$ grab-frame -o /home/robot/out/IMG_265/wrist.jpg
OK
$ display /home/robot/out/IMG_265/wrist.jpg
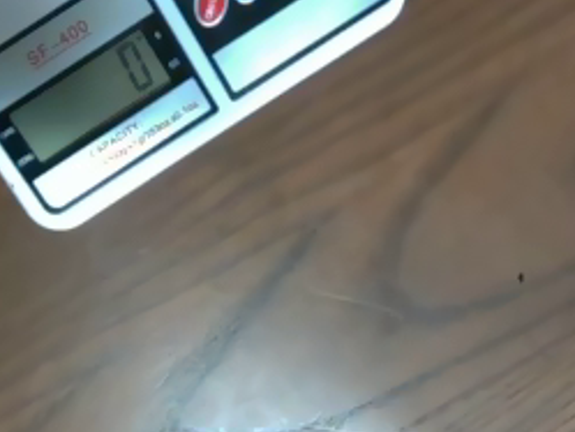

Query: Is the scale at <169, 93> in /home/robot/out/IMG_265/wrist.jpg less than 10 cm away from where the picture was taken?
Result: No.
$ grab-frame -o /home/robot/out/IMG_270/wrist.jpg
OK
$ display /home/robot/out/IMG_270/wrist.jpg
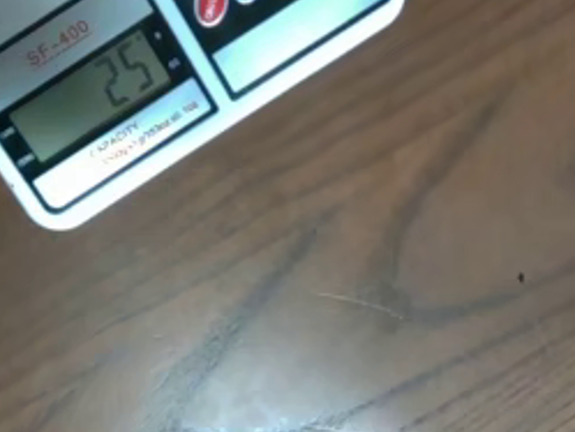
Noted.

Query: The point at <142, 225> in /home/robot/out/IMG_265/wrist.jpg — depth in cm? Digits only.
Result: 26.8
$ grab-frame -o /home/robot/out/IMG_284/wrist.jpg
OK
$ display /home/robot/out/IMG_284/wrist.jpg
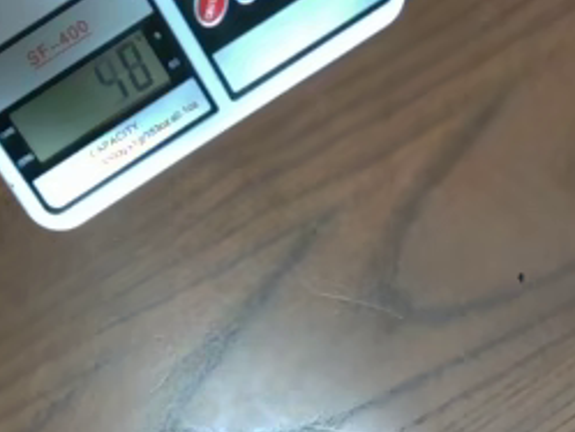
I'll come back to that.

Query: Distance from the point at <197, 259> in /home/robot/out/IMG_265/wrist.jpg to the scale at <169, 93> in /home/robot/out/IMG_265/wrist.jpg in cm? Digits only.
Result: 6.0
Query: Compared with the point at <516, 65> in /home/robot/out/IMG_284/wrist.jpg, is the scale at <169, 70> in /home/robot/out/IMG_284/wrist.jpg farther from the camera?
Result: No.
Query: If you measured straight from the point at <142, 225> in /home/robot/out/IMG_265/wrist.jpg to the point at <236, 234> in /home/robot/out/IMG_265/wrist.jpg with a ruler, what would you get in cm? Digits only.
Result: 3.5
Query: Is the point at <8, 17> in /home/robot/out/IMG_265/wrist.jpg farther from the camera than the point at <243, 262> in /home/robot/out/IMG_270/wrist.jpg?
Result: No.
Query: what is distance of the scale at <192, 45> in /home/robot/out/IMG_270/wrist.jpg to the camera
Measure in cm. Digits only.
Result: 25.3
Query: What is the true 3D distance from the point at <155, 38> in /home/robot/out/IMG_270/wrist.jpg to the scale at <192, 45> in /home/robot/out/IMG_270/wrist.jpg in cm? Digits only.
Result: 1.2
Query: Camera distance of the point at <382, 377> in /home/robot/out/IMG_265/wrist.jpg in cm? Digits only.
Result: 28.9
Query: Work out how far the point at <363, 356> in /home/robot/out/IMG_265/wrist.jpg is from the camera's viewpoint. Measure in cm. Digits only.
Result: 28.8
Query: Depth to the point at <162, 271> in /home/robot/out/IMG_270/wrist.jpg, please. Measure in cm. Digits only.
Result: 27.0
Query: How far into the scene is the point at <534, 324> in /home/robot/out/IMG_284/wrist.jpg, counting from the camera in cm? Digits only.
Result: 30.2
